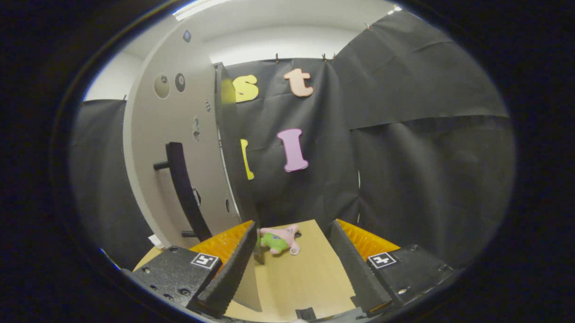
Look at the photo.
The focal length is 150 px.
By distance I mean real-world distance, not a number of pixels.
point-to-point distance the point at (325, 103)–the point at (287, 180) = 0.63 meters
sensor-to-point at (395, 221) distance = 0.59 meters
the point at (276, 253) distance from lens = 0.55 meters
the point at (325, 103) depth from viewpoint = 0.91 meters
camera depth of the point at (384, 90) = 0.53 meters
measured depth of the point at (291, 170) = 0.92 meters
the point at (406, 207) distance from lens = 0.52 meters
